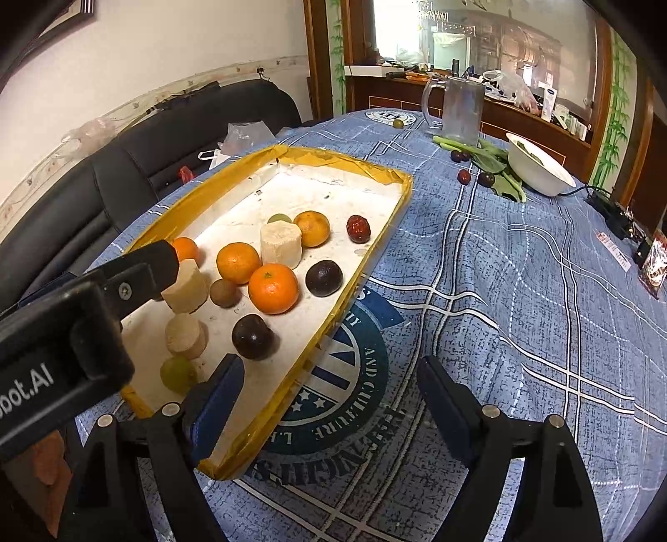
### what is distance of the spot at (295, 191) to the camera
28.7 centimeters

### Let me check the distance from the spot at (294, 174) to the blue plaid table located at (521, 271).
27.8 centimeters

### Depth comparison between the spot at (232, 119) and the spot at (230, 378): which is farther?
the spot at (232, 119)

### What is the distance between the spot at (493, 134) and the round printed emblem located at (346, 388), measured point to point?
114.6 centimeters

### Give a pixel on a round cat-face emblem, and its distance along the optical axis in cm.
I can't find the round cat-face emblem in this picture.

